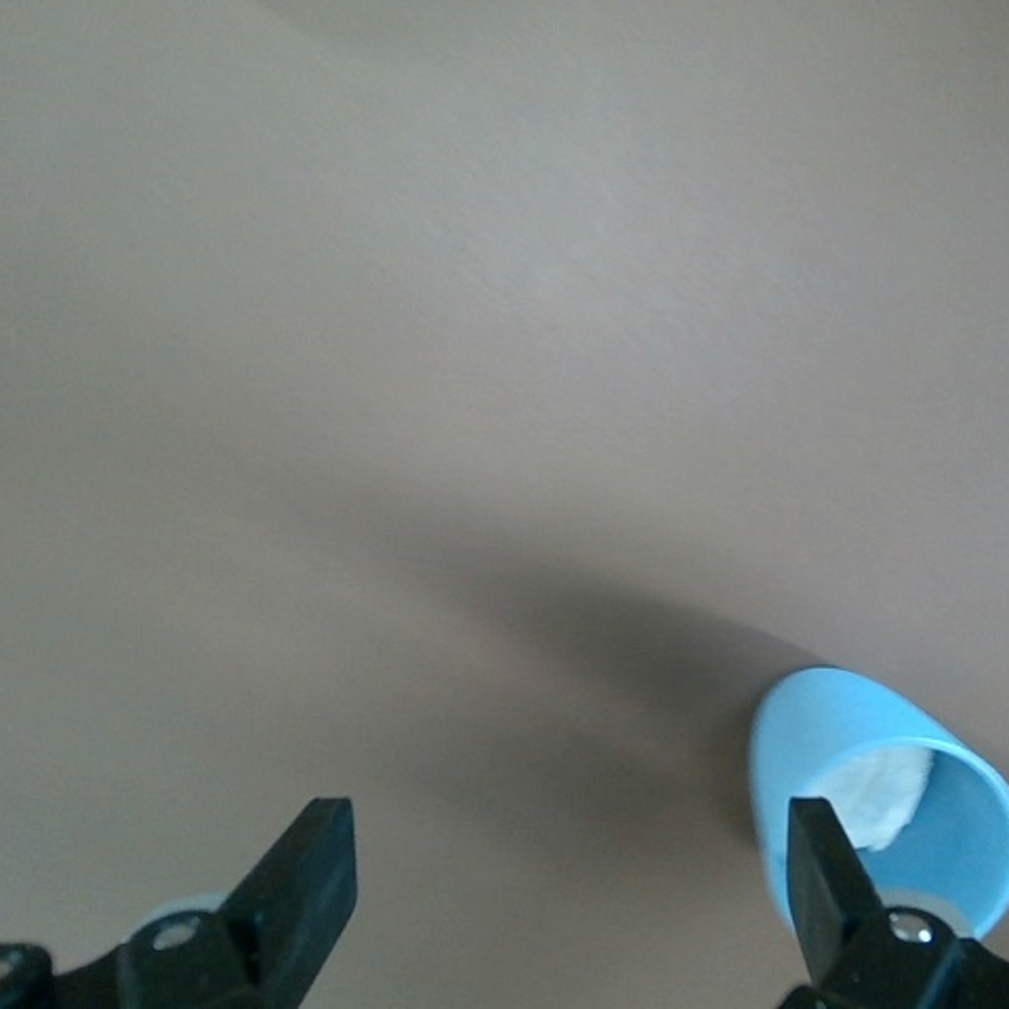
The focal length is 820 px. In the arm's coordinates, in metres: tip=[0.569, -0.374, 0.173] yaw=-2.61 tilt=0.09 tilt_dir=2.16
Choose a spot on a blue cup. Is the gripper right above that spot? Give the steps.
Blue cup: pixel (955, 862)
Going straight down, the gripper lands at: (595, 587)
Gap right in the image ~ 0.129 m
Gap up in the image ~ -0.086 m
Image right, in the arm's axes = (cos(yaw), sin(yaw)) = (cos(-2.61), sin(-2.61)) = (-0.862, -0.507)
Image up, in the arm's axes = (-sin(yaw), cos(yaw)) = (0.507, -0.862)
Move = gap right * image right + gap up * image up = 0.129 * (-0.862, -0.507) + (-0.086) * (0.507, -0.862) = (-0.155, 0.009) m
New position = tip + move = (0.569, -0.374) + (-0.155, 0.009) = (0.414, -0.365) m
Length of the move = sqrt((-0.155)**2 + 0.009**2) = 0.155 m
Lined up (within 0.02 m)? 0.155 >= 0.02, so no
